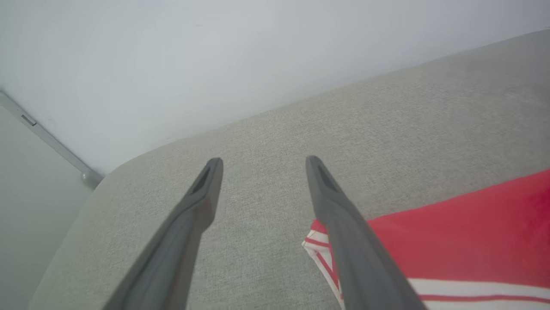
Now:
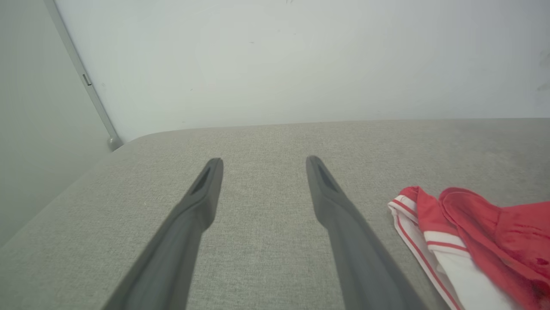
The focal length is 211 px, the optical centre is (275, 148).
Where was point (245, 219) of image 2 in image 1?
[272, 262]
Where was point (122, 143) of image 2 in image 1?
[101, 176]
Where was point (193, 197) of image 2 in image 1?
on the gripper
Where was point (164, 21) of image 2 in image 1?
[90, 25]
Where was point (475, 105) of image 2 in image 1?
[462, 32]
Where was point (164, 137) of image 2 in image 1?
[140, 166]
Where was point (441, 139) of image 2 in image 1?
[452, 88]
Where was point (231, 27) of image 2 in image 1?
[173, 10]
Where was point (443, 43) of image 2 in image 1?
out of view
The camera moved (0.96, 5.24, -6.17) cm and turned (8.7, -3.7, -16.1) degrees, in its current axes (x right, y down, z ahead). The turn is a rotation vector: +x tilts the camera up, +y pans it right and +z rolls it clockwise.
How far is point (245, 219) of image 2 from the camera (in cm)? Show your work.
Match in image 1: (272, 262)
Lens distortion: small
Corrected for the turn = (272, 262) rotated by (-8.7, 3.7, 16.1) degrees = (247, 302)
Parallax in y = 302 - 219 = 83 px
Pixels from centre = 302 - 148 = 154 px
Depth = (focal length · move down - pixels from centre · move ahead) / parallax = (211 · 5.24 - 154 · (-6.17)) / 83 = (1105.64 - (-950.18)) / 83 = 2055.82 / 83 = 24.8 cm
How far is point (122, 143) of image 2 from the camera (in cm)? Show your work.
Match in image 1: (101, 176)
Lens distortion: too large to triangulate
Depth by eye ≈ 80.2 cm
